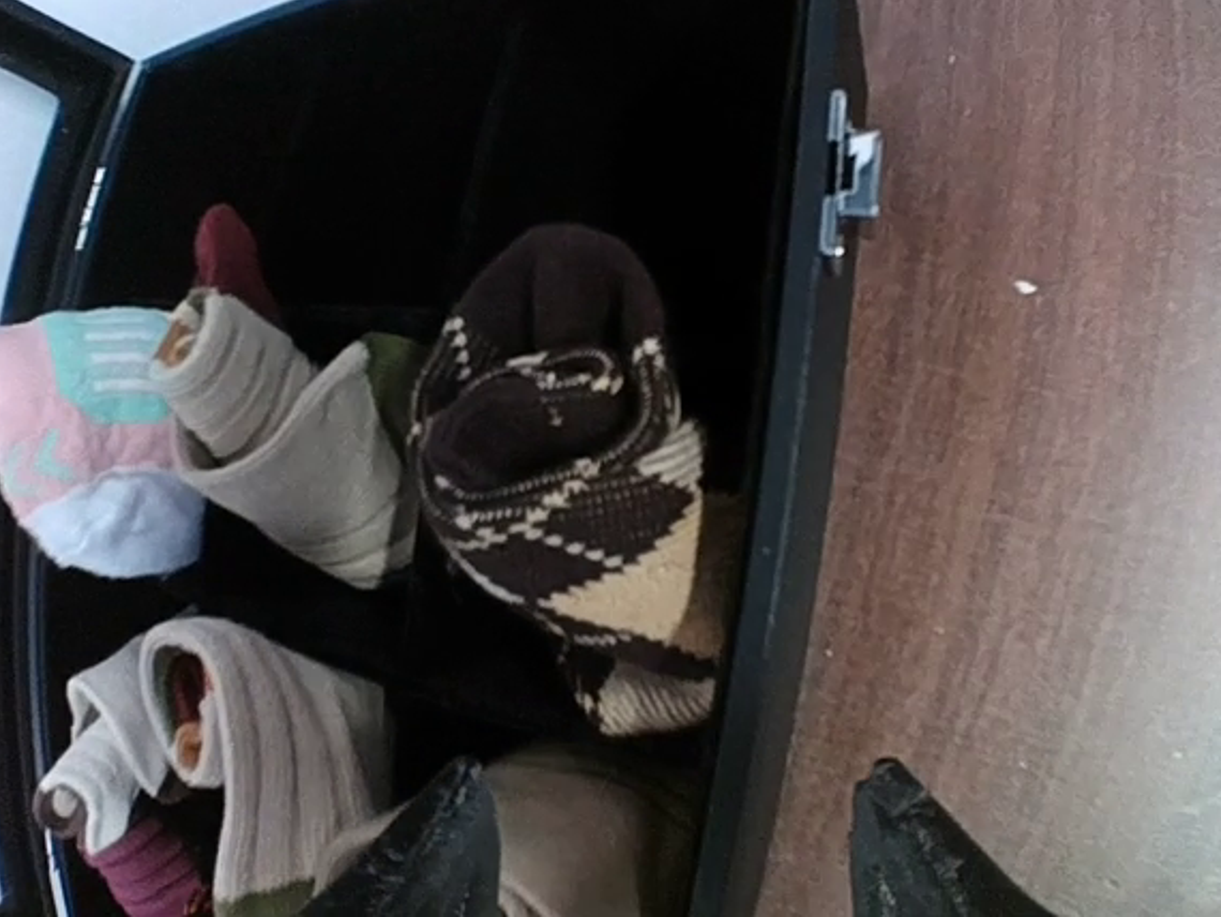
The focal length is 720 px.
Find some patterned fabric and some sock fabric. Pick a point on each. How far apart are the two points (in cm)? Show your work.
Patterned fabric: pixel (558, 461), depth ≈ 11.7 cm
Sock fabric: pixel (73, 414), depth ≈ 13.6 cm
Gap across the image ≈ 12.8 cm
Depth gap = 13.6 - 11.7 = 1.9 cm
Total distance = sqrt(gap across the image^2 + depth gap^2) = sqrt(12.8^2 + 1.9^2) = 12.9 cm
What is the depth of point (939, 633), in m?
0.17
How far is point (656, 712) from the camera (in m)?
0.13
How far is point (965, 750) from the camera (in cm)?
16.3
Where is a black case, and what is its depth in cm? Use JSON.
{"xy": [643, 80], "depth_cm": 16.5}
